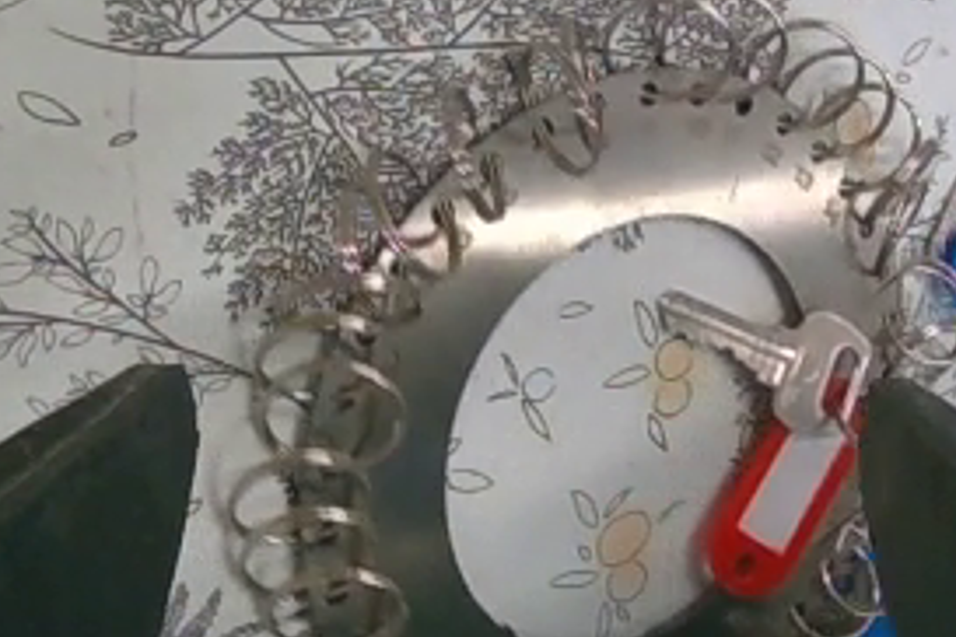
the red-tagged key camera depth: 28.7 centimetres.
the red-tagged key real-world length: 3.9 centimetres.
